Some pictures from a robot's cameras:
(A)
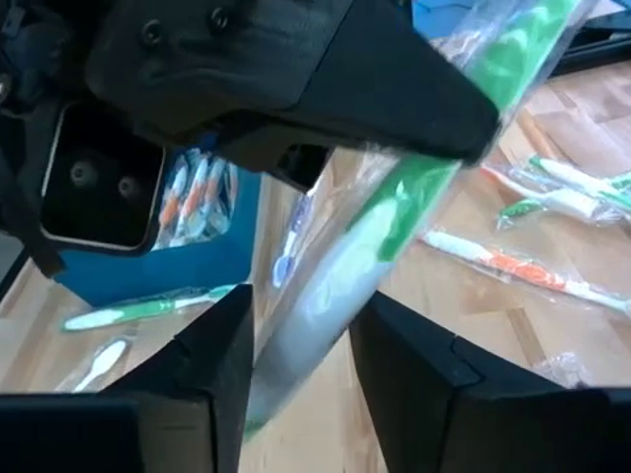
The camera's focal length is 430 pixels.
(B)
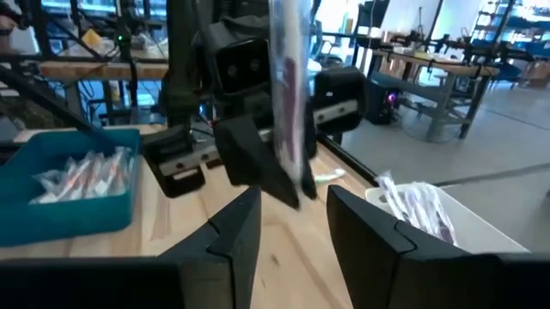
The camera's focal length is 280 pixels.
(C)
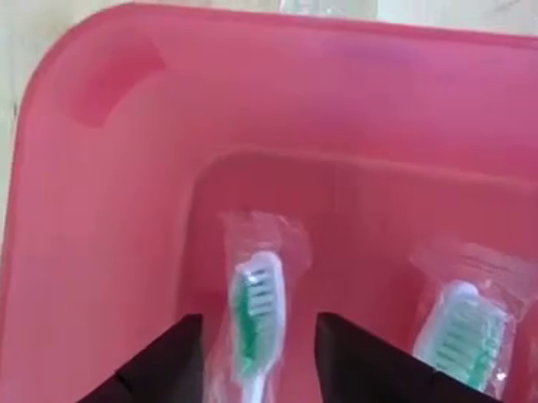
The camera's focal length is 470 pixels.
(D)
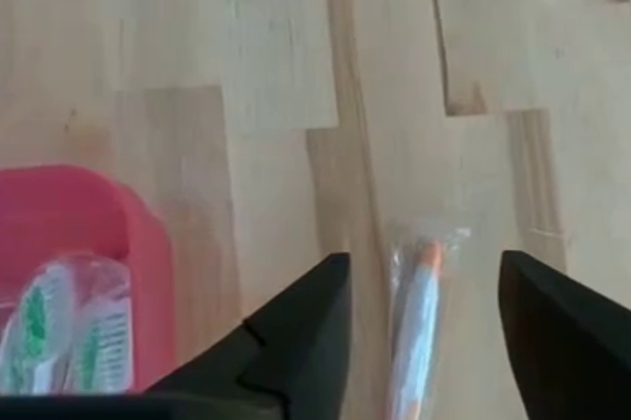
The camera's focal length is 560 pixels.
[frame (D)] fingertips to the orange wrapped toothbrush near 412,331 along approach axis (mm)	83
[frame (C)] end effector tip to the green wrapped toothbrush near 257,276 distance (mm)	16
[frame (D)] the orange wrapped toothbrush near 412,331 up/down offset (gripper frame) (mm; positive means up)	-70
